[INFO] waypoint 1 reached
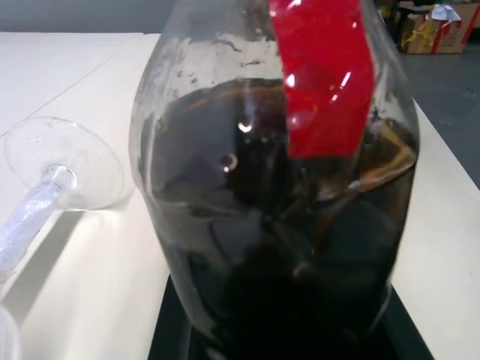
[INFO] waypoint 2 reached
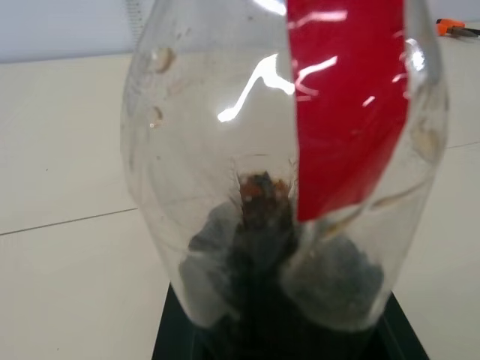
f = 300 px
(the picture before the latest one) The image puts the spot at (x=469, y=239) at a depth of 18.3 cm.
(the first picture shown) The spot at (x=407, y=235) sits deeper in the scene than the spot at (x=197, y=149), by 2.7 cm.
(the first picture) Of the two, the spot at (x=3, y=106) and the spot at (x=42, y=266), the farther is the spot at (x=3, y=106).
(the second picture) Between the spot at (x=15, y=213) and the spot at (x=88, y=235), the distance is 6.0 cm.
